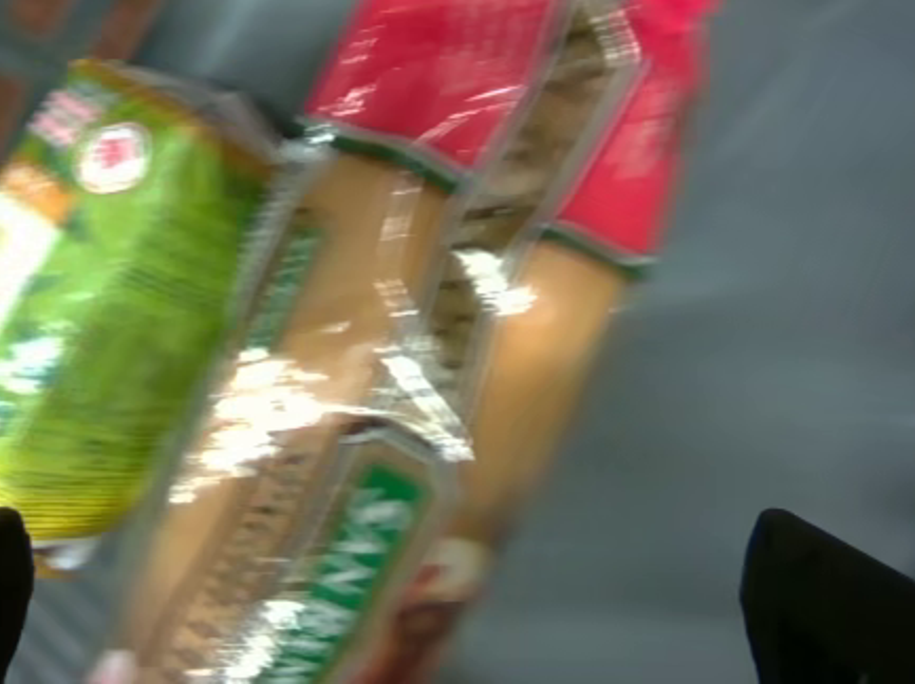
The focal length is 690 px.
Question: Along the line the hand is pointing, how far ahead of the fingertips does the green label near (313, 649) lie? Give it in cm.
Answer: 2.5 cm.

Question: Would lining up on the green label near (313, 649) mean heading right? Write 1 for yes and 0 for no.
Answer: 0

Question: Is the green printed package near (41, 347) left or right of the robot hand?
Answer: Left.

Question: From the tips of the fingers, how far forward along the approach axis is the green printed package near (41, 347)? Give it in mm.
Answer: 53 mm.

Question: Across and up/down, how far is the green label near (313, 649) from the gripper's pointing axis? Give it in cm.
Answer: Left by 1.2 cm and down by 5.4 cm.

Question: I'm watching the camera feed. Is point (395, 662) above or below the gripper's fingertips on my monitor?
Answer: Below.

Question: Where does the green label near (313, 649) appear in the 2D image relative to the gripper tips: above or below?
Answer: Below.

